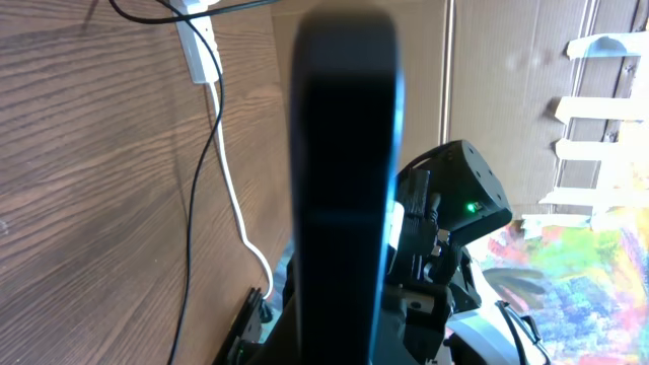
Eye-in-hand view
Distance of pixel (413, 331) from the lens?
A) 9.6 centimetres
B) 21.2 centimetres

B

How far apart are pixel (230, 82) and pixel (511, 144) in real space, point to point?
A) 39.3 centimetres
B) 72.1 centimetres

B

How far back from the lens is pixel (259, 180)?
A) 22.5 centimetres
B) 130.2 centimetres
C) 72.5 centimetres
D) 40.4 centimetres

C

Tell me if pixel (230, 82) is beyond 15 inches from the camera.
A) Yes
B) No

A

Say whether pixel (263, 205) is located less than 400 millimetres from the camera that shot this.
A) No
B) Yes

A

